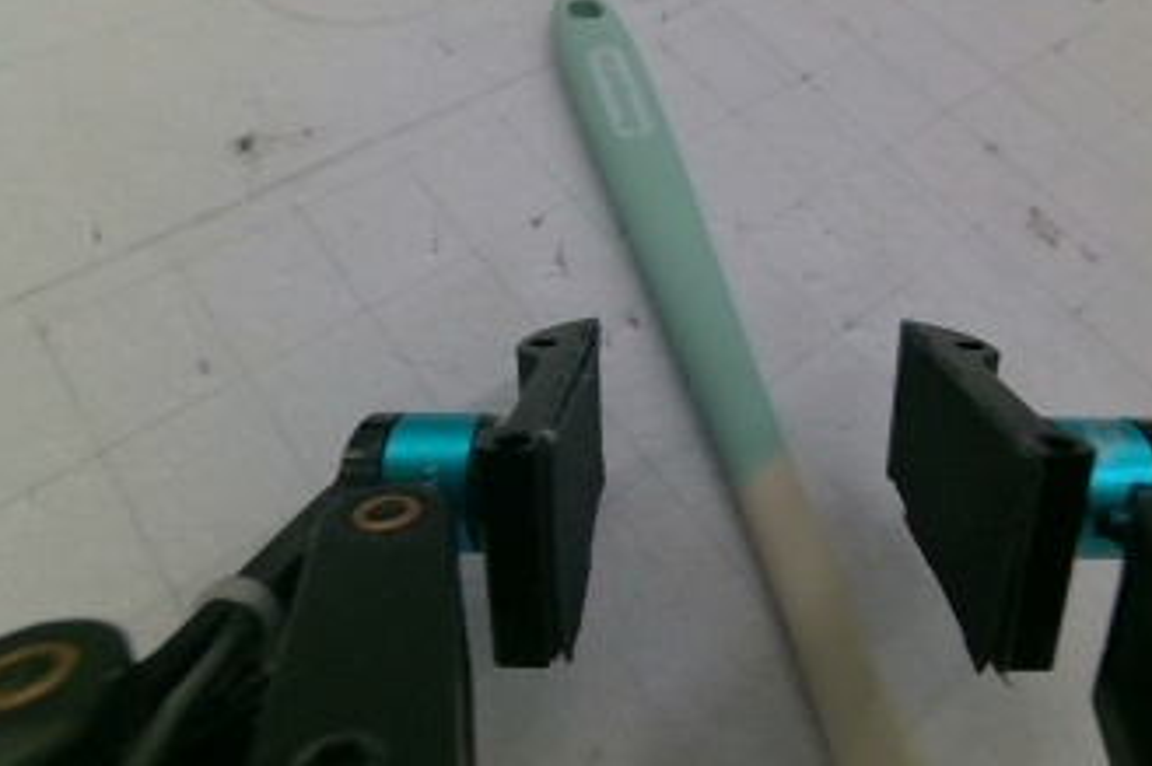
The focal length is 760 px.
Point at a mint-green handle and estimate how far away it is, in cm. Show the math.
Position in the image: (621, 117)
Edge pixels: (633, 246), (701, 218)
Apparent size = √((701 - 633)² + (246 - 218)²) = 74 px
True size ≈ 1.3 cm
Distance from the camera = focal length × true size / apparent size = 760 × 1.3 / 74 = 13.4 cm
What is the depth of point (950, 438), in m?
0.080
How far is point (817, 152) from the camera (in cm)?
14.9
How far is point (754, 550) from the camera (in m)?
0.109
